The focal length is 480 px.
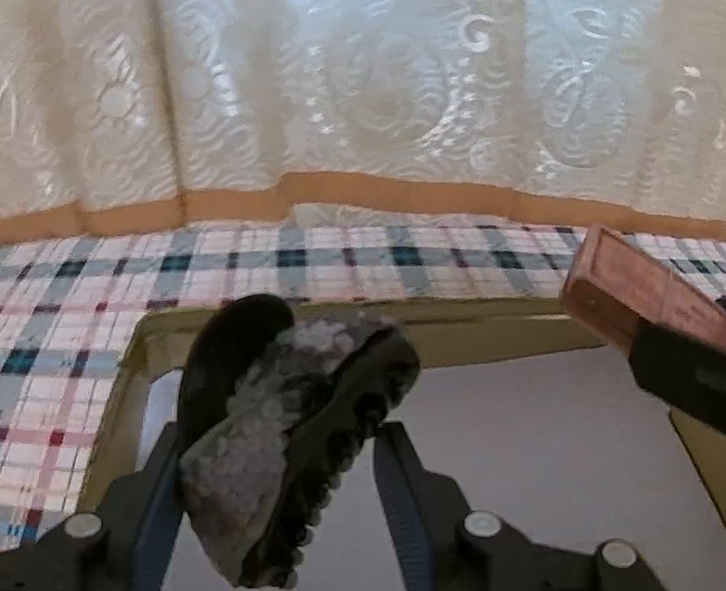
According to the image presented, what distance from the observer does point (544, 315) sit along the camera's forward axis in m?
0.259

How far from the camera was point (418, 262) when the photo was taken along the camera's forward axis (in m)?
0.351

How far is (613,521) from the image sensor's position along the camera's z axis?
181 millimetres

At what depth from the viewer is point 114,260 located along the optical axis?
1.065ft

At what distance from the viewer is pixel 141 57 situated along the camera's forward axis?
274mm

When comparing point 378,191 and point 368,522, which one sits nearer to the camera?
point 368,522

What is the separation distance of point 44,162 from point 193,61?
14.9cm

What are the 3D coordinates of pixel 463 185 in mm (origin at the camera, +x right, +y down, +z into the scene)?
(88, -94, 396)

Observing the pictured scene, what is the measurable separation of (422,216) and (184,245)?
0.201 meters

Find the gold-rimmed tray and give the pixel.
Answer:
(130,374)

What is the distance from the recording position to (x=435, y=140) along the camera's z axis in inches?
14.52

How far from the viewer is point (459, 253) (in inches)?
14.51

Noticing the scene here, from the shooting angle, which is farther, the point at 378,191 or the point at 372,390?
the point at 378,191

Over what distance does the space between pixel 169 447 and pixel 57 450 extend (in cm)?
14.0

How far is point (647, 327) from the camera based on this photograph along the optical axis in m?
0.112

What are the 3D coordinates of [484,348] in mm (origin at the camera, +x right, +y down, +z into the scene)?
(67, 28, 254)

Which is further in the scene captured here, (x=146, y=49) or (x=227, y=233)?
(x=227, y=233)

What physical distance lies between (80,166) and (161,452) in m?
0.313
